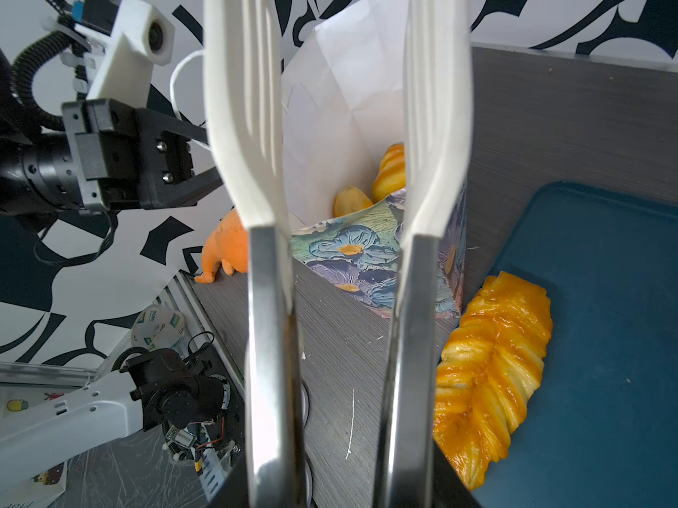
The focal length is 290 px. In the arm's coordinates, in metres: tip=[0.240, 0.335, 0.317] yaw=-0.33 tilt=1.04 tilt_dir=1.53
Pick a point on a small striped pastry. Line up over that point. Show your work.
Small striped pastry: pixel (490, 369)
Spot straight below the gripper: (448, 423)
Error right in the image ≈ 0.051 m
Error up in the image ≈ 0.047 m
Image right, in the arm's axes = (cos(yaw), sin(yaw)) = (cos(-0.33), sin(-0.33)) = (0.946, -0.324)
Image up, in the arm's axes = (-sin(yaw), cos(yaw)) = (0.324, 0.946)
Move = error right × image right + error up × image up = 0.051 × (0.946, -0.324) + 0.047 × (0.324, 0.946) = (0.063, 0.028) m
New position = tip + move = (0.240, 0.335) + (0.063, 0.028) = (0.303, 0.363) m
Distance to move = √(0.063² + 0.028²) = 0.069 m
Already lined up (within 0.02 m)? 0.069 ≥ 0.02, so no
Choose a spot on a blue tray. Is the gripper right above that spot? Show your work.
Blue tray: pixel (645, 427)
Spot straight below the gripper: (448, 423)
Error right in the image ≈ 0.170 m
Error up in the image ≈ -0.004 m
Image right, in the arm's axes = (cos(yaw), sin(yaw)) = (cos(-0.33), sin(-0.33)) = (0.946, -0.324)
Image up, in the arm's axes = (-sin(yaw), cos(yaw)) = (0.324, 0.946)
Move = error right × image right + error up × image up = 0.170 × (0.946, -0.324) + (-0.004) × (0.324, 0.946) = (0.160, -0.059) m
New position = tip + move = (0.240, 0.335) + (0.160, -0.059) = (0.400, 0.276) m
Distance to move = √(0.160² + (-0.059)²) = 0.171 m
Lined up (within 0.02 m)? 0.171 ≥ 0.02, so no
